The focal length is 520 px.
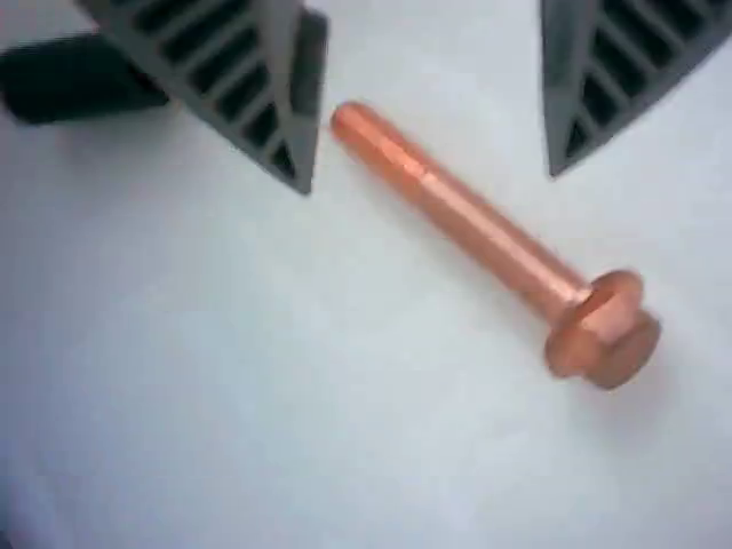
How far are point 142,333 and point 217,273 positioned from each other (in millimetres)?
32

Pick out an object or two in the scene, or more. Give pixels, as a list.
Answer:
- copper bolt [480,233]
- loose black sleeve [63,79]

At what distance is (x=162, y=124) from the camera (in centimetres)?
16.2

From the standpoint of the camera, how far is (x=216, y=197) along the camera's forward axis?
171 millimetres

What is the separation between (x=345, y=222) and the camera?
0.184 m

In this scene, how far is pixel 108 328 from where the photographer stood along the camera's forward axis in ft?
0.566

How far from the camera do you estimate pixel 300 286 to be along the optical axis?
186 mm

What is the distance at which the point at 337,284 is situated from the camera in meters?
0.189

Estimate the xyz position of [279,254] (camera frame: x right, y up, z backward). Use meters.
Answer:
(-0.026, 0.005, -0.181)

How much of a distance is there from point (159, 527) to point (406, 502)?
3.90 inches

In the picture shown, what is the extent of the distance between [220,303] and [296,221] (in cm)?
3.9

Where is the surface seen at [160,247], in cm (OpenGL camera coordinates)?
(-6.3, 0.7, -17.0)

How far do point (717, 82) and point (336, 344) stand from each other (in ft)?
0.607

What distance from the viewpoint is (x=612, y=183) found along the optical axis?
0.684 feet

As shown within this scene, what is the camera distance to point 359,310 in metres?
0.194
